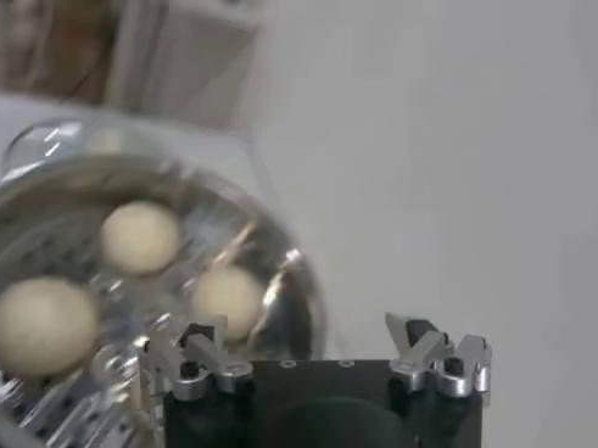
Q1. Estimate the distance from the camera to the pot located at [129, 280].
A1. roughly 386 millimetres

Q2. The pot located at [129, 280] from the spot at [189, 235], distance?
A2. roughly 83 millimetres

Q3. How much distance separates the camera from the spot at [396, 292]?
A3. roughly 594 millimetres

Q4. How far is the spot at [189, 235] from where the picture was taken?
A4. roughly 443 millimetres

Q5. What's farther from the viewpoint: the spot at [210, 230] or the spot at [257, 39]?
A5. the spot at [257, 39]

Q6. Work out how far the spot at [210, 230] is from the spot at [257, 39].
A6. roughly 651 millimetres

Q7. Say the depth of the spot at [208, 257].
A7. roughly 440 millimetres

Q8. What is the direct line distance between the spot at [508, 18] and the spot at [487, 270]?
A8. roughly 293 millimetres

